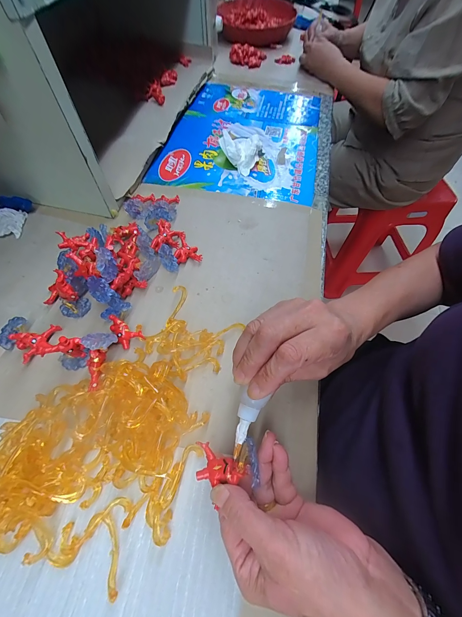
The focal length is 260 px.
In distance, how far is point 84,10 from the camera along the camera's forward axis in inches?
23.49

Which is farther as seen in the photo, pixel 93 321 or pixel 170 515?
pixel 93 321

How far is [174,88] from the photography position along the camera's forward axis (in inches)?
22.71

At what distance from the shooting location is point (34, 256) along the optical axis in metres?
0.38

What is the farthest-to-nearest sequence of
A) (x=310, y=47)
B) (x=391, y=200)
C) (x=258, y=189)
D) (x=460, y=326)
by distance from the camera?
(x=391, y=200) > (x=310, y=47) > (x=258, y=189) > (x=460, y=326)

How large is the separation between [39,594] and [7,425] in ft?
0.44

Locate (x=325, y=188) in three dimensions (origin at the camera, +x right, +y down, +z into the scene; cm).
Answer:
(17.3, -21.8, 47.4)

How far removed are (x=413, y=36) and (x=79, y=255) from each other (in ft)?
2.47

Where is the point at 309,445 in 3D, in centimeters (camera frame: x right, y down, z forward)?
(8.3, 14.4, 27.1)

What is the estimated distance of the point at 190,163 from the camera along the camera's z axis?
490 millimetres

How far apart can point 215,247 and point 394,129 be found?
0.55 meters

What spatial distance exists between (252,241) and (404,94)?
512 millimetres

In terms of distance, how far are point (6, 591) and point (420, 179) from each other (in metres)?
1.08

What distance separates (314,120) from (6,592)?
812 millimetres

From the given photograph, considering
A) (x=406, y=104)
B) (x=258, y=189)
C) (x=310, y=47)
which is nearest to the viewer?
(x=258, y=189)

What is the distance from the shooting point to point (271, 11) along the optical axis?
31.10 inches

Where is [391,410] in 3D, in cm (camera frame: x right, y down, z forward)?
(16.7, 10.6, 26.5)

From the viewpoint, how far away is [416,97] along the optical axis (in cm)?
54.3

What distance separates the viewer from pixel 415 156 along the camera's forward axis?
0.71 m

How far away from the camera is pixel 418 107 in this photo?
0.55 meters

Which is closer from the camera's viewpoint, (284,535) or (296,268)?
(284,535)

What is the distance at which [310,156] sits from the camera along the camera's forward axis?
0.51m

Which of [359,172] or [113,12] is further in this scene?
[359,172]
